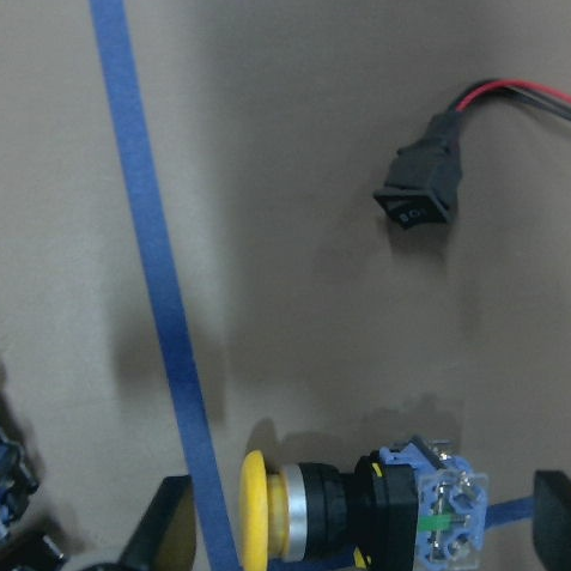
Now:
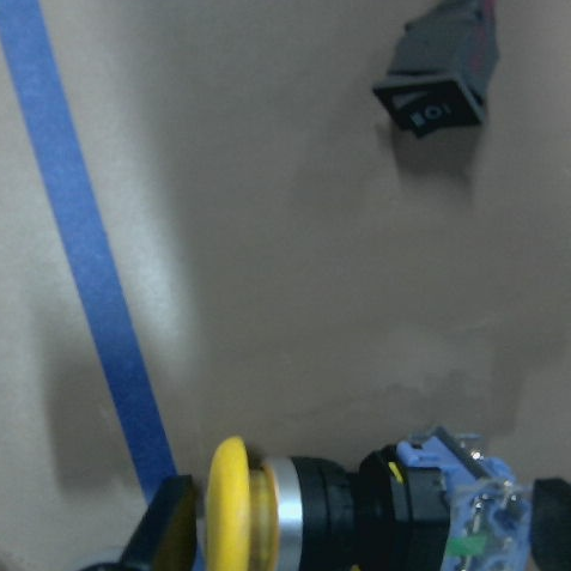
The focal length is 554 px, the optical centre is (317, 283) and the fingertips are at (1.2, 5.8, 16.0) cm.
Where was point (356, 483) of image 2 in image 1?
[349, 481]
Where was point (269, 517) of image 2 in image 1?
[283, 508]
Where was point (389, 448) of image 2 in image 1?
[374, 453]
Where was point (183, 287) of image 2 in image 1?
[232, 331]
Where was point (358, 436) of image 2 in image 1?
[354, 446]
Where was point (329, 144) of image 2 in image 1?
[342, 229]
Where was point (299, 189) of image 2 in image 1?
[316, 263]
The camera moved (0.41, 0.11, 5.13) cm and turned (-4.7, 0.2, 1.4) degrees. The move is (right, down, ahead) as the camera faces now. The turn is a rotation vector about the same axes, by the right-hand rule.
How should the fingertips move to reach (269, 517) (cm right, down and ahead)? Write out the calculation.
In image 1: (283, 508)
Lens distortion: small
Corrected for the turn = (283, 508) rotated by (4.7, -0.2, -1.4) degrees = (287, 457)
Disparity in y = 457 - 517 = -60 px
Pixels from centre = 457 - 283 = 174 px
Depth = (focal length * move down - pixels from centre * move ahead) / disparity = (554 * 0.11 - 174 * 5.13) / (-60) = (60.94 - 892.62) / (-60) = -831.68 / (-60) = 13.9 cm
Right of the camera = (x - centre x) * depth / focal length = (269 - 317) * 13.9 / 554 = -1.2 cm
Down from the camera = (y - centre y) * depth / focal length = (517 - 283) * 13.9 / 554 = 5.9 cm
From the fingertips = (right, down, depth) - fingertips = (-1.2, 5.9, 13.9) - (1.2, 5.8, 16.0) = (-2.4, 0.1, -2.1) cm
Between the fingers? maybe
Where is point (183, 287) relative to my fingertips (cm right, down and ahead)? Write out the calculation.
In image 1: (232, 331)
Lens distortion: small
Corrected for the turn = (232, 331) rotated by (4.7, -0.2, -1.4) degrees = (231, 288)
Disparity in x = 231 - 183 = 48 px
Pixels from centre = 231 - 317 = -86 px
Depth = (focal length * move right - pixels from centre * move ahead) / disparity = (554 * 0.41 - (-86) * 5.13) / 48 = (227.14 - (-441.18)) / 48 = 668.32 / 48 = 13.9 cm
Right of the camera = (x - centre x) * depth / focal length = (183 - 317) * 13.9 / 554 = -3.4 cm
Down from the camera = (y - centre y) * depth / focal length = (287 - 283) * 13.9 / 554 = 0.1 cm
From the fingertips = (right, down, depth) - fingertips = (-3.4, 0.1, 13.9) - (1.2, 5.8, 16.0) = (-4.6, -5.7, -2.1) cm
Between the fingers? no
